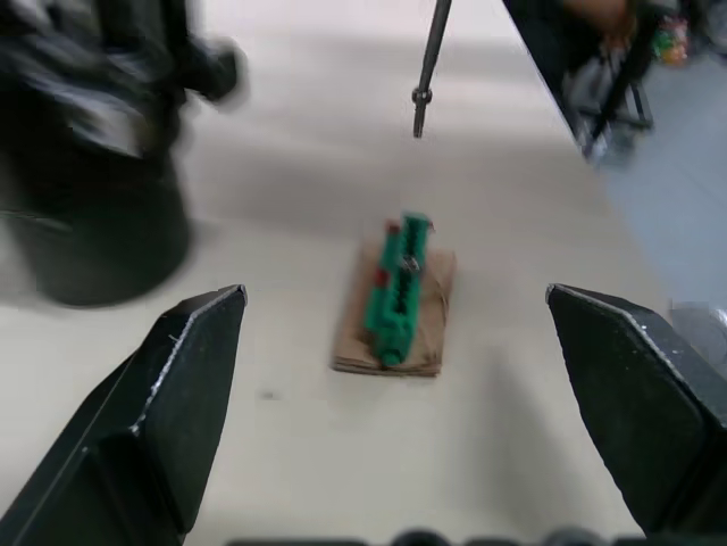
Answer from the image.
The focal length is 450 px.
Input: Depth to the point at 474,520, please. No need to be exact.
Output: 9 cm
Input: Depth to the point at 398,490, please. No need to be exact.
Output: 9 cm
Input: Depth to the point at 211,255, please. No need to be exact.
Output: 14 cm
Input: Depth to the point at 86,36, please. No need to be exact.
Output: 8 cm
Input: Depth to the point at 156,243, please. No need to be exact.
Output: 12 cm
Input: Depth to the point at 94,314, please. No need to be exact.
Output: 12 cm
